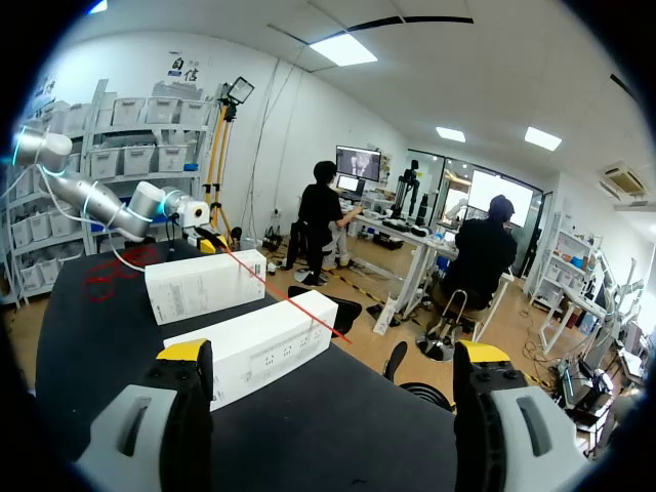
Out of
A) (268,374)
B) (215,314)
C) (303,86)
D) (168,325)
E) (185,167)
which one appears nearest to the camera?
(268,374)

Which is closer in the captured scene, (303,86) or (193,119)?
(193,119)

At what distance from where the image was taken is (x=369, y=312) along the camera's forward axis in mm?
1885

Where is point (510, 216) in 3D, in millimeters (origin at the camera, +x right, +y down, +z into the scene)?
(1178, -227, 1064)

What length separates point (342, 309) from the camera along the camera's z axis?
823 mm

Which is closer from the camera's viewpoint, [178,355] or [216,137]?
[178,355]

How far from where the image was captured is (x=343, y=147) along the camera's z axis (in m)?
2.393

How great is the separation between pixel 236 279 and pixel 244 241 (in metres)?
1.851

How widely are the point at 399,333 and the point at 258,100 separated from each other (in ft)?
9.797

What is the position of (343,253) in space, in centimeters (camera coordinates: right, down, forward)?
(11.4, 3.0, 240.8)

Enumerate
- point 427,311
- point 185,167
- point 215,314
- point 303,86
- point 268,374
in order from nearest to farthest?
1. point 268,374
2. point 215,314
3. point 185,167
4. point 427,311
5. point 303,86

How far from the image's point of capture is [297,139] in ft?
9.235

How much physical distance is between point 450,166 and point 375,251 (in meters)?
3.586

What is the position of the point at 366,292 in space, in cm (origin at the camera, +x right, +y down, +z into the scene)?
(34.1, 43.3, 220.6)

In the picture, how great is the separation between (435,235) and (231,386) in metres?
1.847

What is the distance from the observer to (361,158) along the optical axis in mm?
2315

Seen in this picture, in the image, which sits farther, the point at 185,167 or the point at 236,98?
the point at 185,167

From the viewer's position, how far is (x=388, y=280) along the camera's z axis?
8.540 ft

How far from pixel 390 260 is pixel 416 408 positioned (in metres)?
3.181

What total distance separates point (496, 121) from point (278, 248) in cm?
379.0

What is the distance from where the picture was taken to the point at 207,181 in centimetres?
162.2

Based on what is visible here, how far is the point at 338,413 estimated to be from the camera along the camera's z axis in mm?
263

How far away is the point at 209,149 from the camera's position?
1525mm
